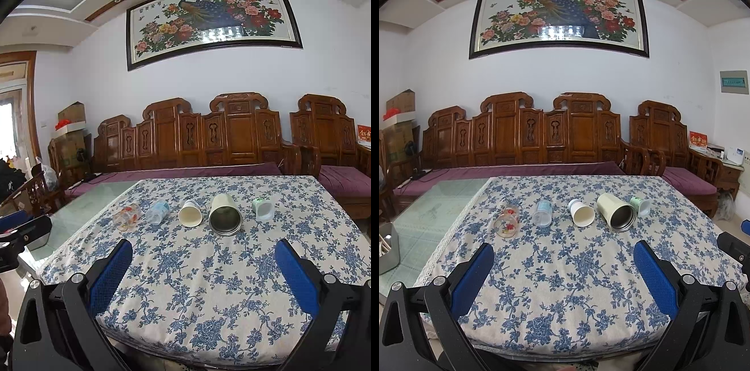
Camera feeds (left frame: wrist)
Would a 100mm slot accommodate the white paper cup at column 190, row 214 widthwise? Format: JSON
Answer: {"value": true}
